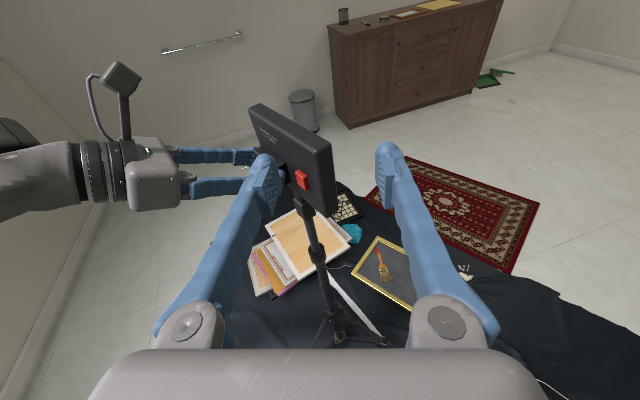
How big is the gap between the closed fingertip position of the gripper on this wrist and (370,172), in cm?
175.1

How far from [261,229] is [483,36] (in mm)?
2503

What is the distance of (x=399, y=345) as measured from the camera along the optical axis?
1.06m

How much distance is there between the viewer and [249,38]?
1.91m

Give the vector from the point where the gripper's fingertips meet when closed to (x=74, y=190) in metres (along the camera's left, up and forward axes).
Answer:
(0.224, -0.014, 0.037)

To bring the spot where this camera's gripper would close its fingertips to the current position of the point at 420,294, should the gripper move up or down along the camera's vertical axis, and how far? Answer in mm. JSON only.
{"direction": "down", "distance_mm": 58}

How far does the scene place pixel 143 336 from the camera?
1243 mm

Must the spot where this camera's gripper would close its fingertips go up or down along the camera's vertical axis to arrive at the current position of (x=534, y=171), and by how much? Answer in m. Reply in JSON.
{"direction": "up", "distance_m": 0.176}

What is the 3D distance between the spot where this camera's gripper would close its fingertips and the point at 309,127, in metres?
2.22

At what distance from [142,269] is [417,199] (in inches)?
75.01

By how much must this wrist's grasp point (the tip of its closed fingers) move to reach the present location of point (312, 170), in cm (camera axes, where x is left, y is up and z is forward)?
(1.4, 1.3, 11.1)

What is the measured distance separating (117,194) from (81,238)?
82.89 inches

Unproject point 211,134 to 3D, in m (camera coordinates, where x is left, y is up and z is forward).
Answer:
(1.066, 0.644, 2.333)

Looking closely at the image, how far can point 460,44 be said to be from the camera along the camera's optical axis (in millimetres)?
2067

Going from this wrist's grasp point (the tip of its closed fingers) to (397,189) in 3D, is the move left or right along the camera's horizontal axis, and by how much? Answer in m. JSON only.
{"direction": "right", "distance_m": 0.037}

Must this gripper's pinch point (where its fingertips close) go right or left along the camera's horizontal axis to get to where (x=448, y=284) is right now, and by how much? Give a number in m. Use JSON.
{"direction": "right", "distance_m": 0.037}

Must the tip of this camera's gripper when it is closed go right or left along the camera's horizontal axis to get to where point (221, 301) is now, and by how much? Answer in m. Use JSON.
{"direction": "left", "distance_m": 0.043}

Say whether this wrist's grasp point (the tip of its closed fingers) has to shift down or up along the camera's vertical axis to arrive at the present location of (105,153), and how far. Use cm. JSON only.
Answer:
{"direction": "up", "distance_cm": 2.1}

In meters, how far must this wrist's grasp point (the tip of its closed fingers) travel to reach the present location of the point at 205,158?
0.24

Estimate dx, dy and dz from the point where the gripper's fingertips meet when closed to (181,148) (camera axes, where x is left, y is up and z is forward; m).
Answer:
(0.190, 0.046, 0.142)
